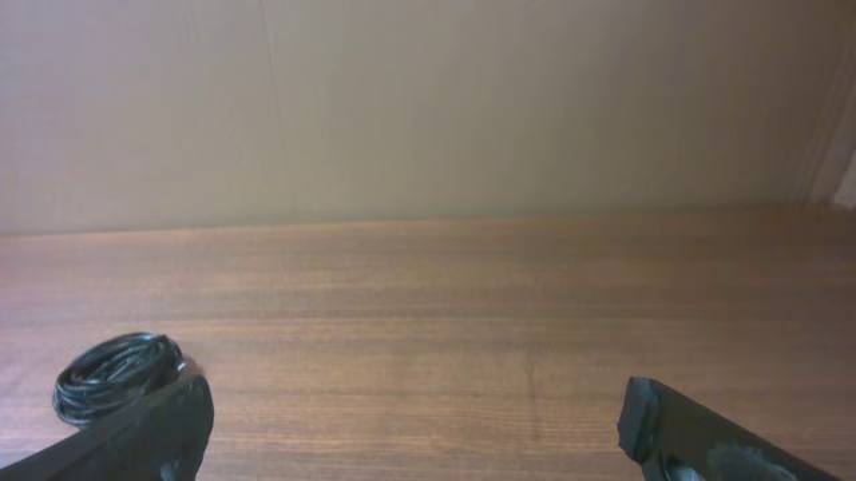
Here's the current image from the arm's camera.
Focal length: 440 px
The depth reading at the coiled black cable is thirty-three centimetres.
